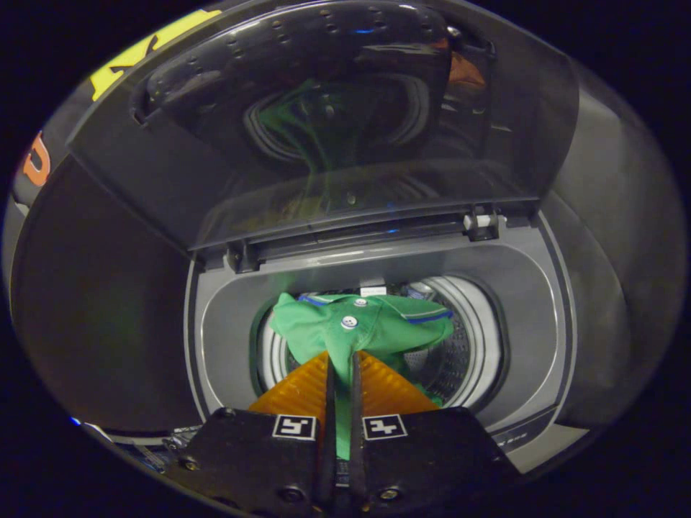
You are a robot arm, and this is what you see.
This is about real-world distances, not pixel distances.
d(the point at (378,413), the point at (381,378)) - 3.0 cm
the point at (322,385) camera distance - 9.9 cm
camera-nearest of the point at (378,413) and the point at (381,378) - The point at (378,413)
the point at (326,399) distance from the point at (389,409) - 2.9 cm
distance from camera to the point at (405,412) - 7.5 cm
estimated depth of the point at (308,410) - 7.8 cm
